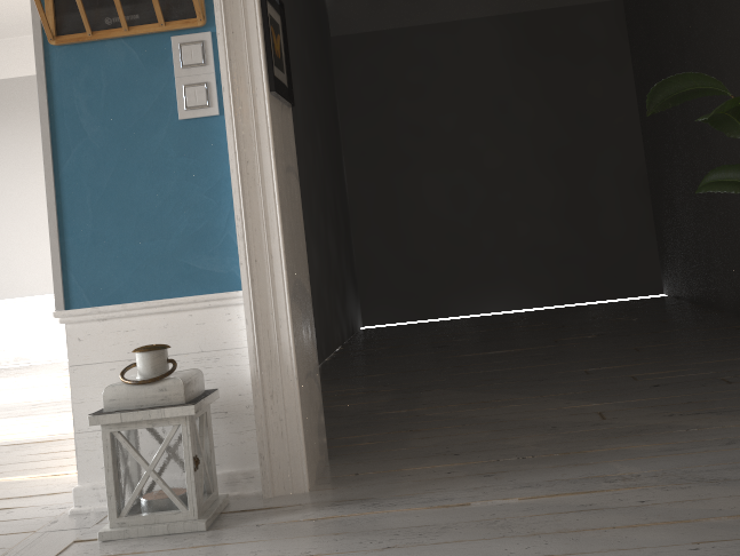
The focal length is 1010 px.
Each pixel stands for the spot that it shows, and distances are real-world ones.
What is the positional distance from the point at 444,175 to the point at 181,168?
238 inches

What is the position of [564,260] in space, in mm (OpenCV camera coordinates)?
(1701, -157, 8884)

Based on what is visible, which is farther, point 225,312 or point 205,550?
point 225,312

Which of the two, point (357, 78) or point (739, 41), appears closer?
point (739, 41)

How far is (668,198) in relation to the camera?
803 centimetres

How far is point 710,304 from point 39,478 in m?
4.95

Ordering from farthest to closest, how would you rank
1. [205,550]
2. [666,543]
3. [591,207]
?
[591,207], [205,550], [666,543]

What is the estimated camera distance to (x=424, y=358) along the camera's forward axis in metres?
6.06

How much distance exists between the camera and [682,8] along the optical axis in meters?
6.67

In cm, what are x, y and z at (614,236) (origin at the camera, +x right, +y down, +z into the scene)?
(214, -36, 884)

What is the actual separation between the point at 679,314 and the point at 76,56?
499 centimetres

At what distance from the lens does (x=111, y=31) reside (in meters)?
3.04

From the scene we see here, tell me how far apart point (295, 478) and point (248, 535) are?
0.41 metres

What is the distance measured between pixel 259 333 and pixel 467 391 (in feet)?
5.85

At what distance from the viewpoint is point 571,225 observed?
887cm

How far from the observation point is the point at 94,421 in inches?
108

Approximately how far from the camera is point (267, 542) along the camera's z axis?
255 centimetres

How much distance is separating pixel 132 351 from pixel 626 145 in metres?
6.76

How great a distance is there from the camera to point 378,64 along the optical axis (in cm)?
896

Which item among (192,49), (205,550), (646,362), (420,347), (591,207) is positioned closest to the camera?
(205,550)

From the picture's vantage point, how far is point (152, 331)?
3074mm

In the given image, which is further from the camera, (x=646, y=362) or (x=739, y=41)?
(x=739, y=41)

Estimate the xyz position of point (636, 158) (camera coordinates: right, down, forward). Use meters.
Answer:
(2.34, -1.04, 8.79)
